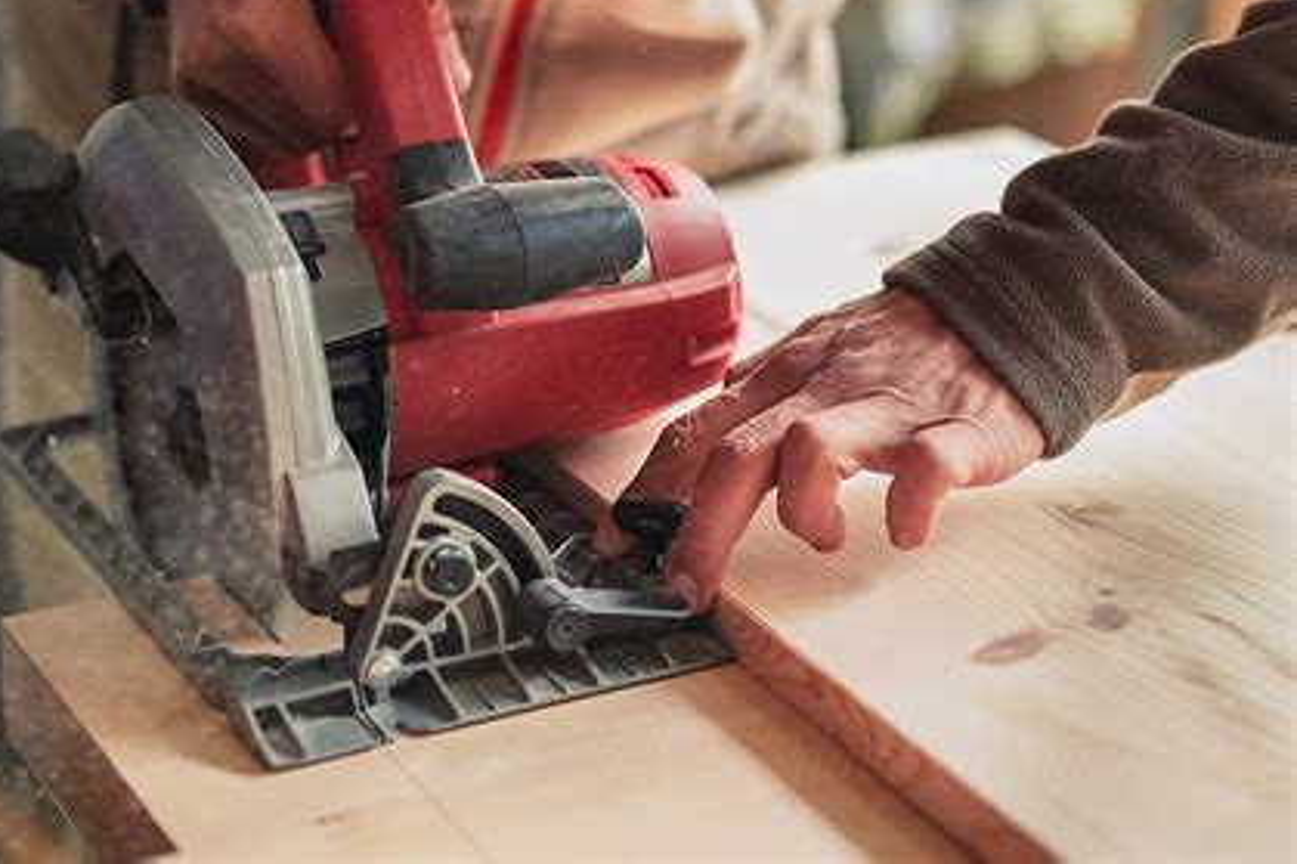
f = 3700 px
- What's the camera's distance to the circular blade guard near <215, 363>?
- 1.32 m
